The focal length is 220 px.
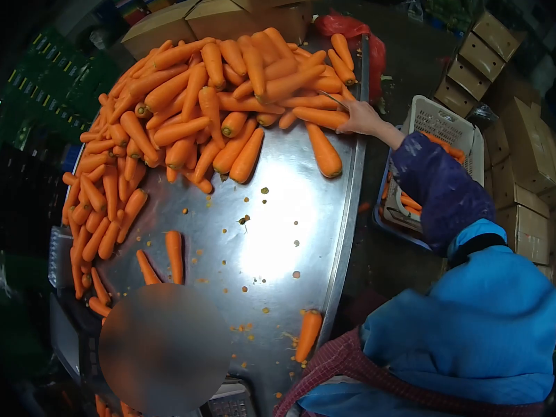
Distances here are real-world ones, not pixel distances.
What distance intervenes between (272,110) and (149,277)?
51.6 cm

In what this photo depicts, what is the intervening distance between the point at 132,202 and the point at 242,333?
17.73 inches

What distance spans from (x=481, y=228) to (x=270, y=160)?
1.463 ft

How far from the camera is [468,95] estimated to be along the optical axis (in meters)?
0.709

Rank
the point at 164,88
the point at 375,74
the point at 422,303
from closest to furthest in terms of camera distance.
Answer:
the point at 422,303
the point at 164,88
the point at 375,74

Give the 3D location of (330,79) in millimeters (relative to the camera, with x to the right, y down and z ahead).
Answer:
(122, -314, 443)

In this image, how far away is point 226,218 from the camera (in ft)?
1.625

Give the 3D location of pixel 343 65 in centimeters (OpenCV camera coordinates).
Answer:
(18.0, -41.3, 49.7)

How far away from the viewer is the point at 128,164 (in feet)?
1.559

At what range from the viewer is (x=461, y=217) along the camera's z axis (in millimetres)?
192

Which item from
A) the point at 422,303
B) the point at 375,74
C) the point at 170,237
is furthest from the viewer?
the point at 375,74

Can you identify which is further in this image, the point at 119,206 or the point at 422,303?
the point at 119,206

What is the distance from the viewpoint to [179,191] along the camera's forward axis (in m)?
0.534

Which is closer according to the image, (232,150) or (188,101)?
(188,101)

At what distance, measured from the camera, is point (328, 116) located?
0.443m

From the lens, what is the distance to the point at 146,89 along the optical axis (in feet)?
1.229

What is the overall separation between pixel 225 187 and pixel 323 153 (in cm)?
24.4

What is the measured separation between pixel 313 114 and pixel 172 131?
316mm

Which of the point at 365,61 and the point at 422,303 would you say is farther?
the point at 365,61

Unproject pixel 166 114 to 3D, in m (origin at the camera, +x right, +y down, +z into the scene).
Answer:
(-0.265, -0.223, 0.425)

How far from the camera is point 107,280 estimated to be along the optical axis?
0.507 m

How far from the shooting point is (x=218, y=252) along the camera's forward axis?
0.481 m

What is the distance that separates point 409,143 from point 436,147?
0.048 meters
